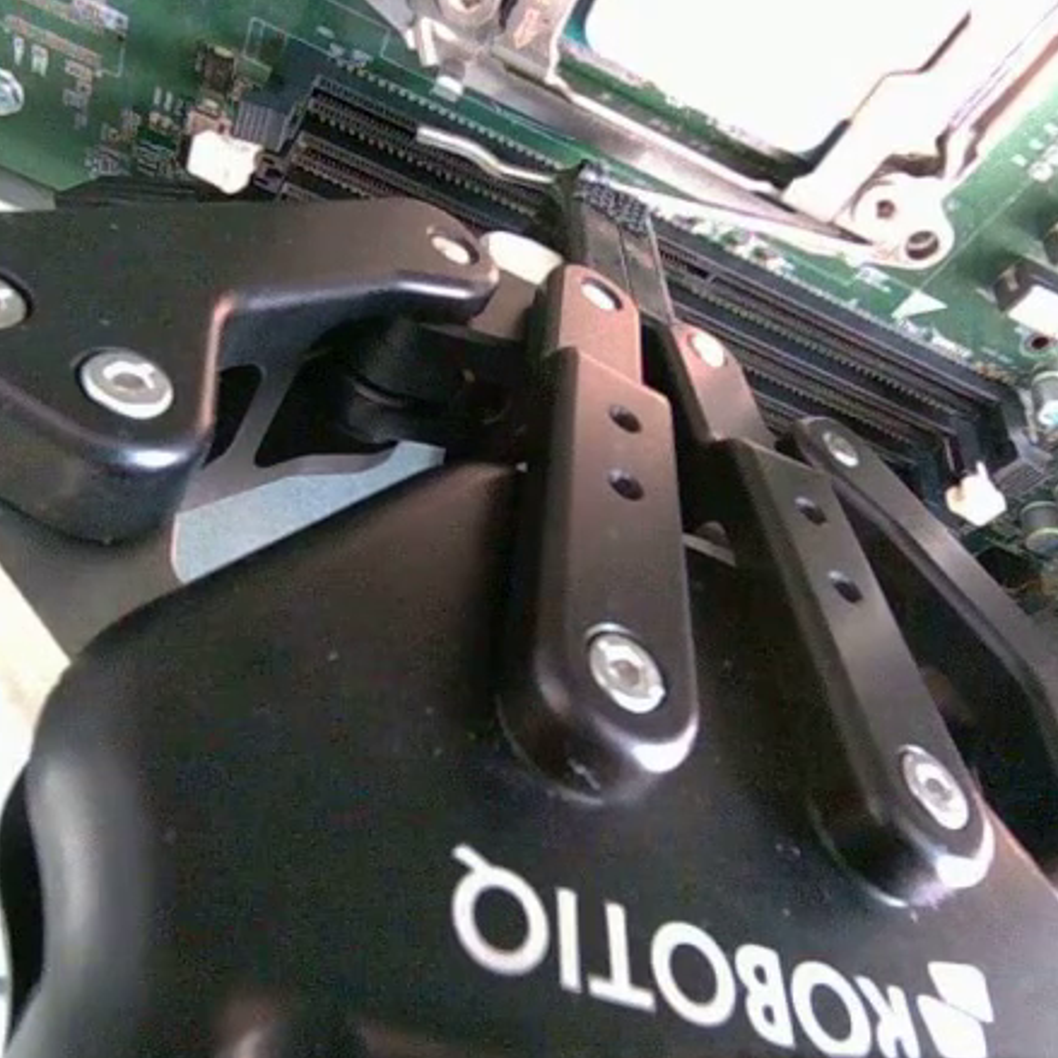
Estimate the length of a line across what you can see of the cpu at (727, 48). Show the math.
True span ~ 4.5 cm
Endpoints: (591, 48), (936, 48)
Span in the image = 936 - 591 = 345 px
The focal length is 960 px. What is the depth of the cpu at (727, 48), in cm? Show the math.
Depth = focal length * true span / span in the image = 960 * 4.5 / 345 = 12.5 cm
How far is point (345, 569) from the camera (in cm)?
6.8
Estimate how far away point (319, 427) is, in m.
0.106
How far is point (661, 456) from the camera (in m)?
0.087
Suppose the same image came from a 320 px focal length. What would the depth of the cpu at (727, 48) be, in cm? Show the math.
Depth = focal length * true span / span in the image = 320 * 4.5 / 345 = 4.2 cm
